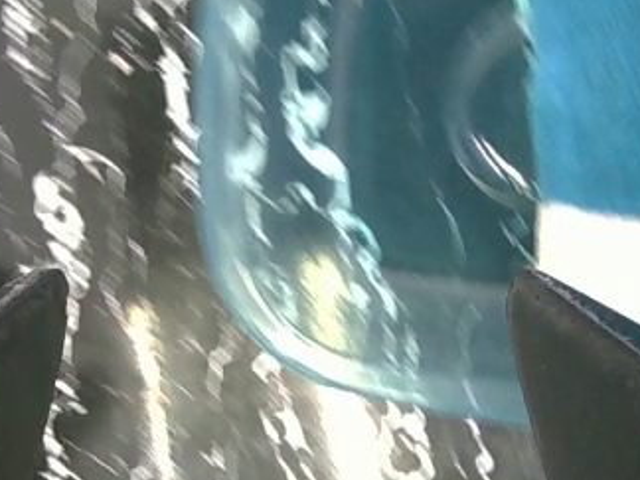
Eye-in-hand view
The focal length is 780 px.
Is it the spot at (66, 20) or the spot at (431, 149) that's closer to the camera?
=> spot at (431, 149)
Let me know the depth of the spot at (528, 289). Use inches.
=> 5.6
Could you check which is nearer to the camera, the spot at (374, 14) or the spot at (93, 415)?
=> spot at (374, 14)
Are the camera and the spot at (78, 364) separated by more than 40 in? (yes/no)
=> no
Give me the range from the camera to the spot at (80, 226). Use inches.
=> 17.8
